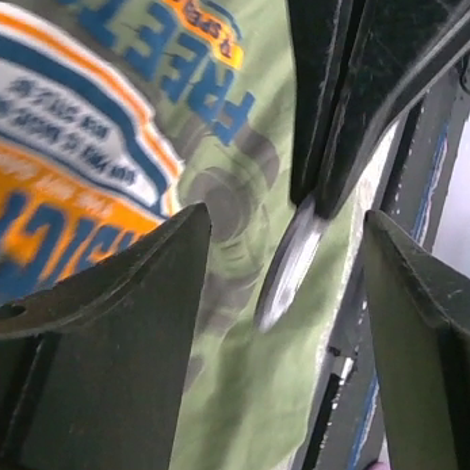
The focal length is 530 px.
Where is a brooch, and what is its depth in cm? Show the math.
Location: (287, 266)
Edges: (259, 328), (315, 215)
Span in pixels = √((315 - 259)² + (328 - 215)²) = 126 px
Real span ≈ 3.3 cm
Distance = focal length · real span / span in pixels = 530 · 3.3 / 126 = 13.9 cm
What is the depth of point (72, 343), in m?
0.065
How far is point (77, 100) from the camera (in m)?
0.173
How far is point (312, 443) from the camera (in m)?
0.362
